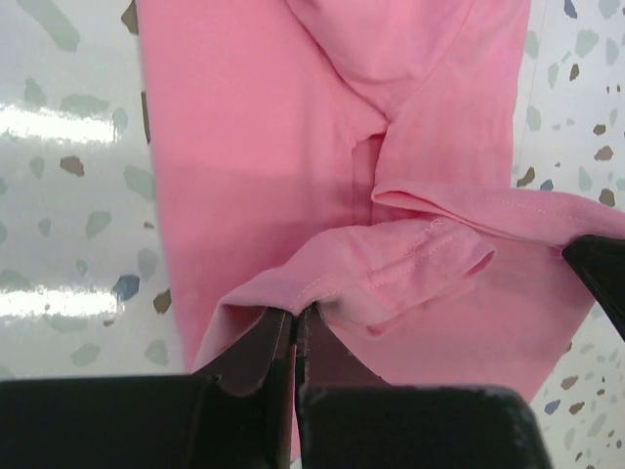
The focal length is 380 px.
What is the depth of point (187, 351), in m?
0.21
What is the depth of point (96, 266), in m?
0.19
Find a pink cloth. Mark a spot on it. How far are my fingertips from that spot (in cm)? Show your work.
Where the fingertips would meet: pixel (297, 300), depth ≈ 14.8 cm
Pink cloth: pixel (435, 271), depth ≈ 16.3 cm
Ahead = object depth − fingertip depth = 16.3 − 14.8 = 1.5 cm
Right of the fingertips ≈ 5.8 cm
Down from the fingertips ≈ -1.0 cm
Straight-line distance = √(ahead² + right² + down²) = √(1.5² + 5.8² + (-1.0)²) = 6.1 cm
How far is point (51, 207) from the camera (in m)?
0.18
